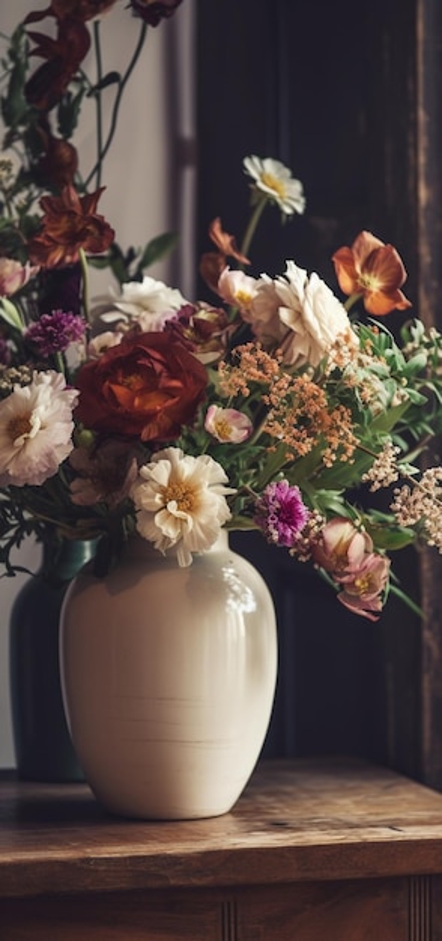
What's the range from the camera to the rust colored dried bloom at <56, 62>?
Answer:
1.77 m
How much farther off is the green stem at <118, 104> than the red ranunculus flower at <142, 388>?
Answer:
0.41 m
What is the distance between the cream ceramic vase at <169, 680> and the green stem at <118, 104>, measured point to point?
Answer:
0.59 m
